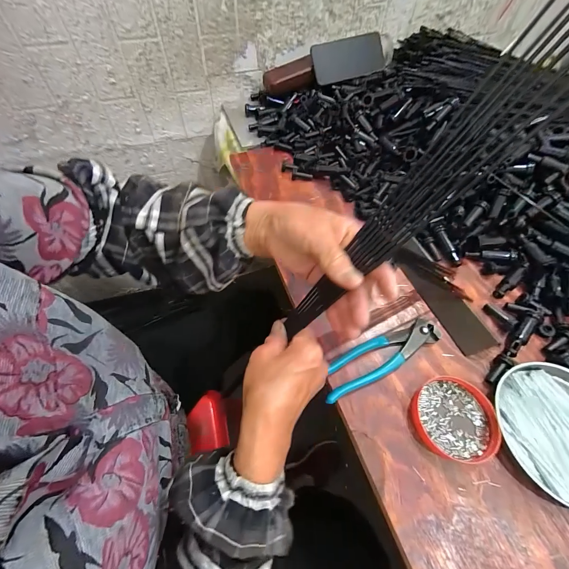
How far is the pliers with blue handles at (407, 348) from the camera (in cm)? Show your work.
Edges: (326, 396), (439, 338)
True size: about 15.1 cm
Apparent size = sqrt((439 - 326)^2 + (396 - 338)^2) = 127 px
Focal length: about 270 px
Depth = focal length * true size / apparent size = 270 * 15.1 / 127 = 32.1 cm
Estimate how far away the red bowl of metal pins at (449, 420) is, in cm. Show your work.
Edges: (409, 419), (496, 419)
True size: about 9.4 cm
Apparent size = 496 - 409 = 87 px
Depth = focal length * true size / apparent size = 270 * 9.4 / 87 = 29.2 cm
